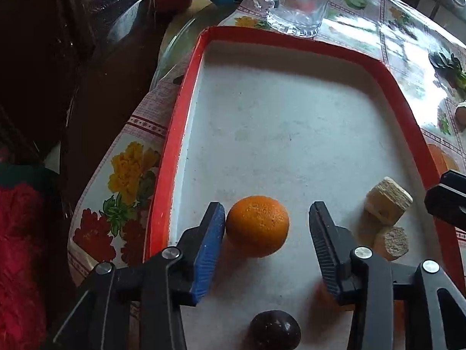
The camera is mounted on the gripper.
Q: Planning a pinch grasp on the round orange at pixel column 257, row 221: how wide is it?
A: About 3.4 centimetres
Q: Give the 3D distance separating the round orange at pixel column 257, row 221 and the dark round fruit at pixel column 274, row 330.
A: About 5.9 centimetres
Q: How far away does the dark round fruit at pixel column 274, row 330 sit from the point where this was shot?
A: About 8.9 centimetres
